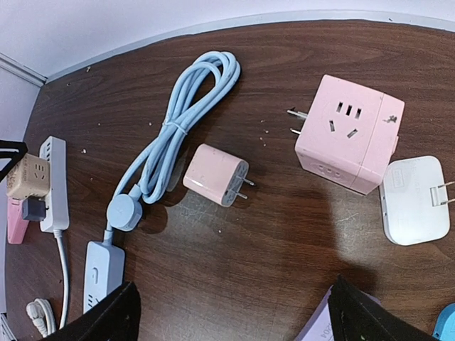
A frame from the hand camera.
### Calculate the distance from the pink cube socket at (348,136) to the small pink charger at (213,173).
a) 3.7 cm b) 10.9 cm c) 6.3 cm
b

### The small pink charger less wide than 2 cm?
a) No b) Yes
a

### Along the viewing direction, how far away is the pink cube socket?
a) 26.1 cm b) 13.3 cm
b

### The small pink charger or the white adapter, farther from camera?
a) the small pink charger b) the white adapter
a

